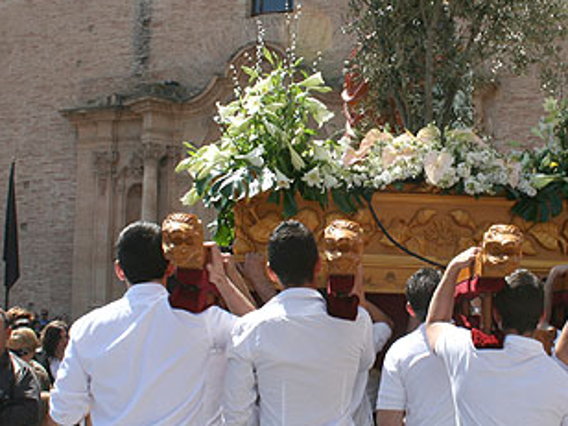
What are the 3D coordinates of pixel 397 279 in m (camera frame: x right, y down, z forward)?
(0.74, 0.43, 6.01)

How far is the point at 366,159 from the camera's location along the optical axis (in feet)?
20.4

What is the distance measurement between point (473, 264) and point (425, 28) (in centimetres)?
455

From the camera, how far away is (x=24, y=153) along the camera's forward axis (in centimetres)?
2408

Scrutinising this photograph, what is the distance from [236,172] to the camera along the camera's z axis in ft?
19.8

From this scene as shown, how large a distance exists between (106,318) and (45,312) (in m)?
19.7

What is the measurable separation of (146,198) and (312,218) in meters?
16.4

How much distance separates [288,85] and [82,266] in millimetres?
16682

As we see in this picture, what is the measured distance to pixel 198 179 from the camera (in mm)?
6295

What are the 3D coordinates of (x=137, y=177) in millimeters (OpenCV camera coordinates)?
(-3459, -837, 22570)

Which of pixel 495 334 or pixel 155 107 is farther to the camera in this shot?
pixel 155 107

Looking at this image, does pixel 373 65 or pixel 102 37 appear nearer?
pixel 373 65

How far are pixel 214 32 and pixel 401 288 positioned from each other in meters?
17.6

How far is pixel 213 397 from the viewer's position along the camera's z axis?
166 inches

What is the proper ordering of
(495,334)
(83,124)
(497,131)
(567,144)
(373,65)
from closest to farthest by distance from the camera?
(495,334) → (567,144) → (373,65) → (497,131) → (83,124)

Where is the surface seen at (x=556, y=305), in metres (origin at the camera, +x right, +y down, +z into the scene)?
(1.44, 0.49, 4.82)

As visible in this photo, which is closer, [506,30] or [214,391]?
[214,391]

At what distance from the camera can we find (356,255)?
163 inches

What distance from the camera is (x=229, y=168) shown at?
6120mm

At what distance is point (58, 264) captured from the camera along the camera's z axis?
76.1 ft

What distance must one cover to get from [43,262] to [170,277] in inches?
784

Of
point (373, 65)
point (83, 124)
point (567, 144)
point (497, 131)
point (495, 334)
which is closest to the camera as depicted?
point (495, 334)

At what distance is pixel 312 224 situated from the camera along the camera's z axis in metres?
6.02
